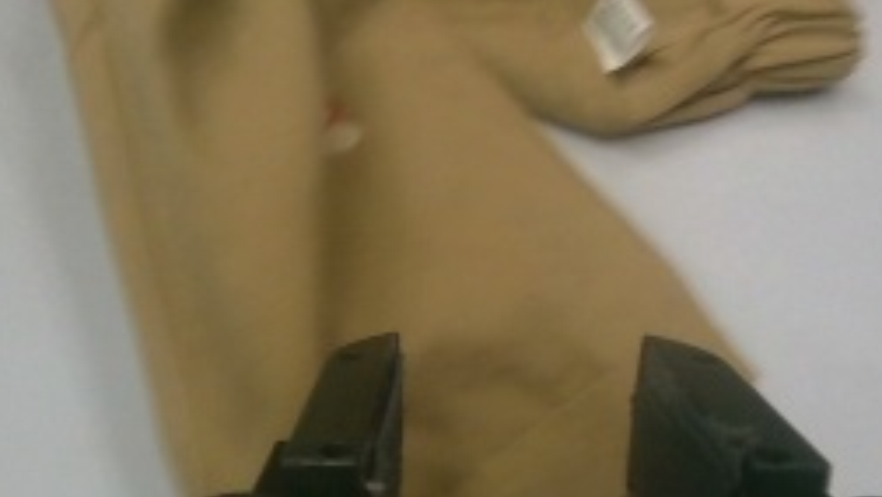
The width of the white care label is 0.016 m.
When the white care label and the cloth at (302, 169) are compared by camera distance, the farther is the white care label.
